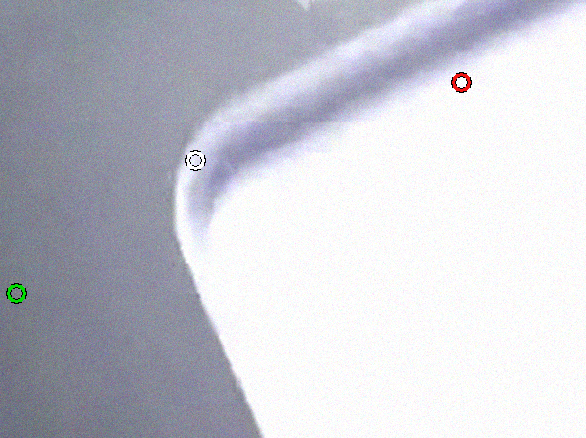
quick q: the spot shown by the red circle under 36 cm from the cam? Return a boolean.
True

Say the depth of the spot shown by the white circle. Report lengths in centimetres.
15.4

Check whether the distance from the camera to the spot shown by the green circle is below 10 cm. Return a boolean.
False

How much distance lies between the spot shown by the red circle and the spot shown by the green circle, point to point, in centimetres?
10.2

